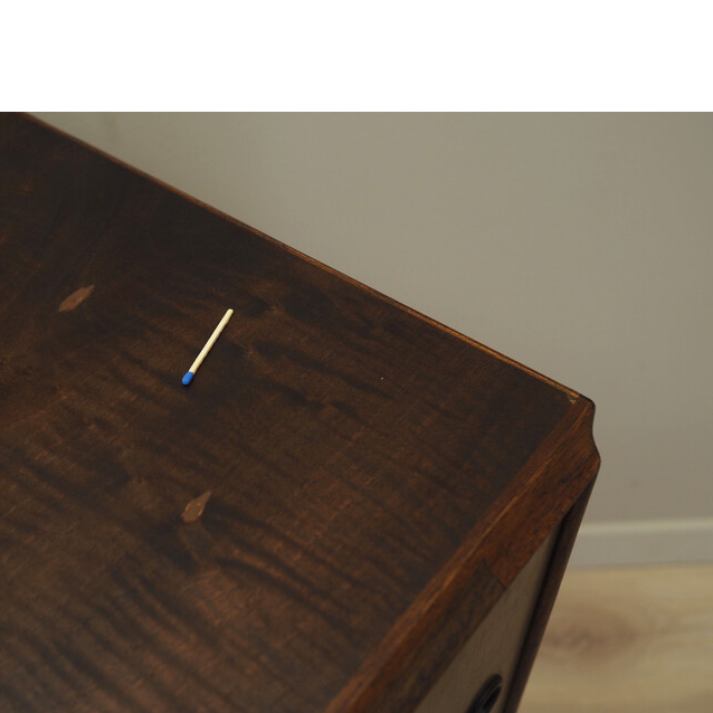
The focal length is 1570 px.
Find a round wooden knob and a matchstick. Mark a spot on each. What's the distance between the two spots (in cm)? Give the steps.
Round wooden knob: at (481, 706), depth ≈ 80.3 cm
Matchstick: at (206, 349), depth ≈ 75.3 cm
Offset across the image ≈ 22.7 cm
Depth offset = 80.3 - 75.3 = 5.0 cm
Straight-line distance = √(offset across the image² + depth offset²) = √(22.7² + 5.0²) = 23.2 cm
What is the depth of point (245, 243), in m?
0.804
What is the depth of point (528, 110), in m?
0.980
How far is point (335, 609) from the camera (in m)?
0.673
